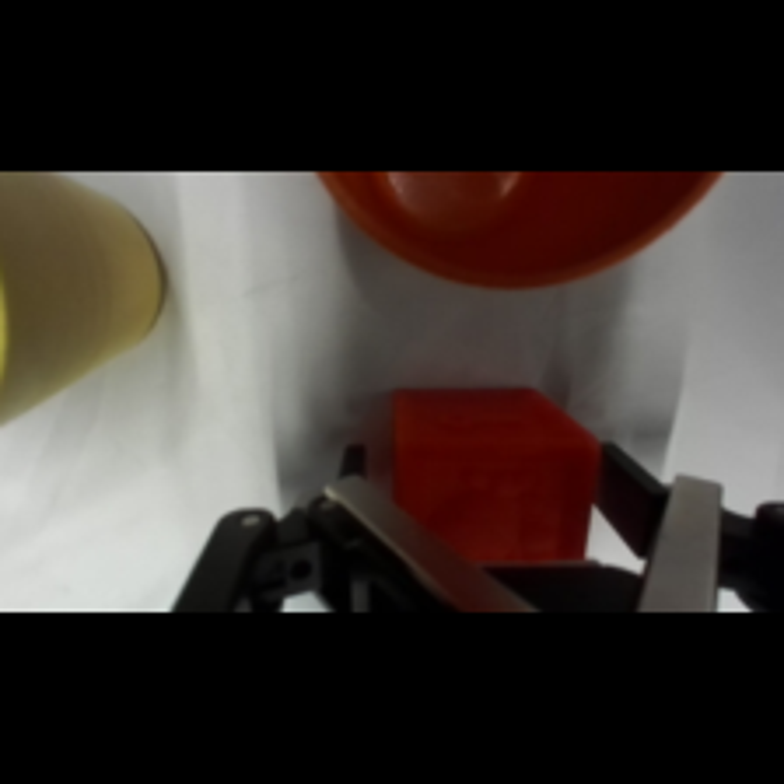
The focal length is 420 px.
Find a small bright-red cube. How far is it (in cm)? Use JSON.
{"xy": [498, 477], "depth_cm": 12.1}
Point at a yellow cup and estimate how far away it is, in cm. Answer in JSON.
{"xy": [78, 278], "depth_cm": 9.8}
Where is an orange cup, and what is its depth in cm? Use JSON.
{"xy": [495, 229], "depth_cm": 13.8}
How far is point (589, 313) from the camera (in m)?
0.155
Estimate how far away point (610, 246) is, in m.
0.076
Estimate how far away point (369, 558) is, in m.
0.091
